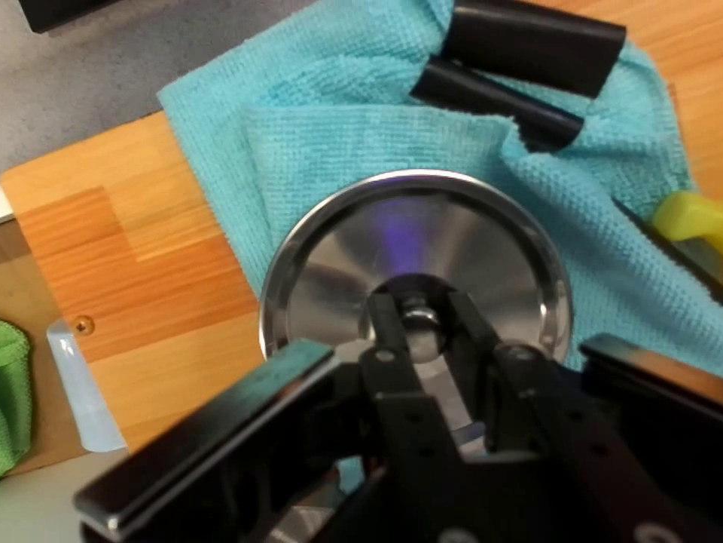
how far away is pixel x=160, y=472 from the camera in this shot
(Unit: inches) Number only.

3

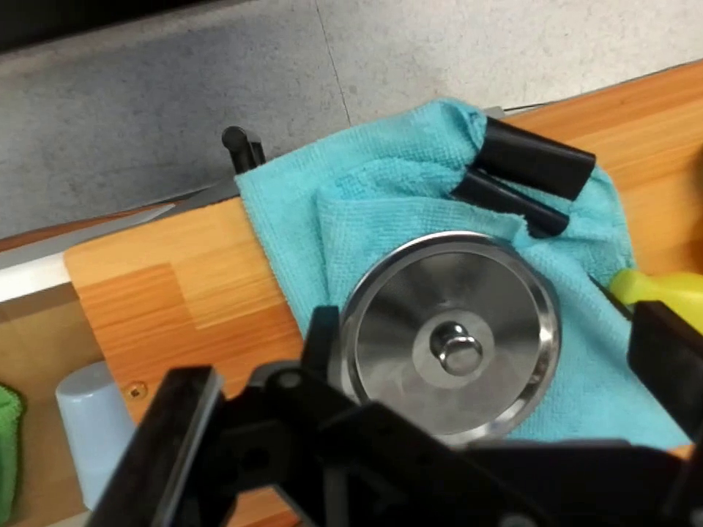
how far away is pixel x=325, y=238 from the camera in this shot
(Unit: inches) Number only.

8

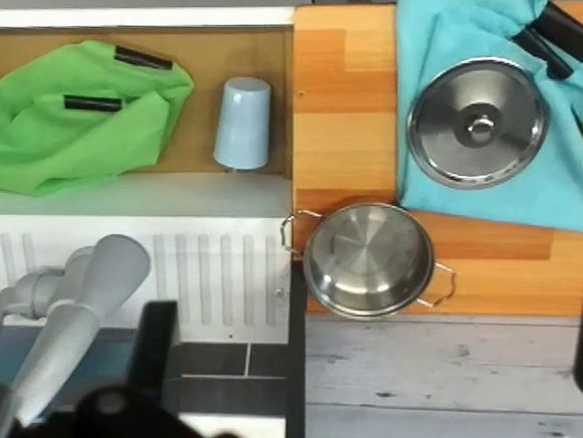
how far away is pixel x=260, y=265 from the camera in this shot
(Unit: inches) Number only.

24

